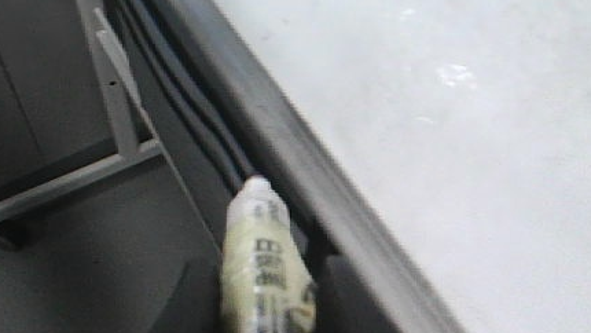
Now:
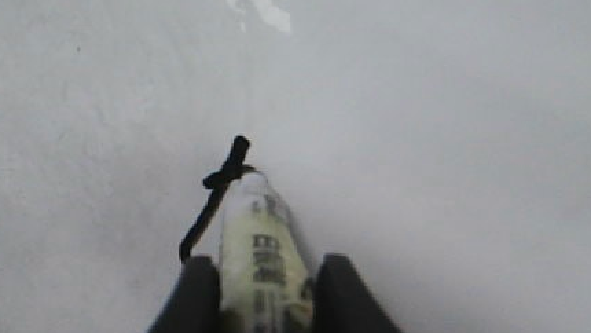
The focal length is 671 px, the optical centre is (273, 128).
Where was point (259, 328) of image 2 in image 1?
moved
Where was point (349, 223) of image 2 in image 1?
out of view
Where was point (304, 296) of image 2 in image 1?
on the gripper
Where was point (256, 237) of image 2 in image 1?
moved
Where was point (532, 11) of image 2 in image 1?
out of view
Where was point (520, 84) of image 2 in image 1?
out of view
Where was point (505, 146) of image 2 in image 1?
out of view
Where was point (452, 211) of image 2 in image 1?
out of view
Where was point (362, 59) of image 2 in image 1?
out of view
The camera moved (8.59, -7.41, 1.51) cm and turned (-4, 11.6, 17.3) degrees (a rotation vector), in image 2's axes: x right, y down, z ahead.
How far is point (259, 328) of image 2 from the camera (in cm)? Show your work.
Same point in image 1: it moved, so can't triangulate
Depth ≈ 9.4 cm
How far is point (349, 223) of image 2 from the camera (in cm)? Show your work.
Same point in image 1: out of view, so can't triangulate
Depth ≈ 17.7 cm
